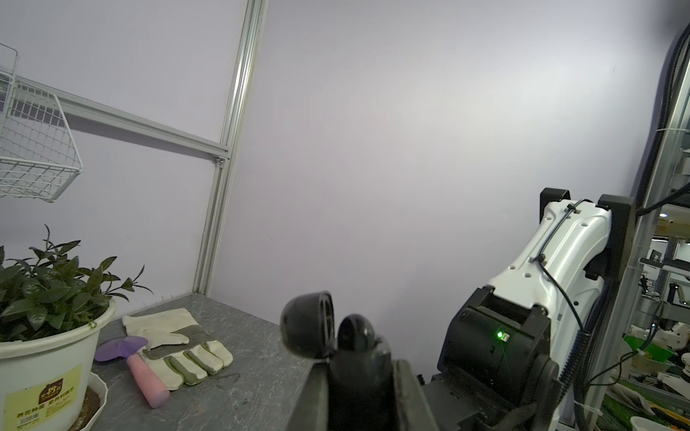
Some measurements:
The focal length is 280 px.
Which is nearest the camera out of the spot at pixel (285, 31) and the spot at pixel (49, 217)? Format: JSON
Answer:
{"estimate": "spot at pixel (49, 217)"}
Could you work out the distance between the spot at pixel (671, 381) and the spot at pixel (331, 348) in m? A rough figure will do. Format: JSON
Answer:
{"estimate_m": 1.43}
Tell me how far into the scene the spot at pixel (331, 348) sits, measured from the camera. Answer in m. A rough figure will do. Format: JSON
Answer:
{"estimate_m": 0.09}
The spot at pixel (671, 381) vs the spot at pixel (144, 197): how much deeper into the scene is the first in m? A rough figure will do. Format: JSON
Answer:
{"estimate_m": 0.24}
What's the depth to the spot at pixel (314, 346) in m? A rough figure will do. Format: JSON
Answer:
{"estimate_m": 0.09}
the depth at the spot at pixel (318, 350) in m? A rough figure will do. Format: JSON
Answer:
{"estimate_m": 0.09}
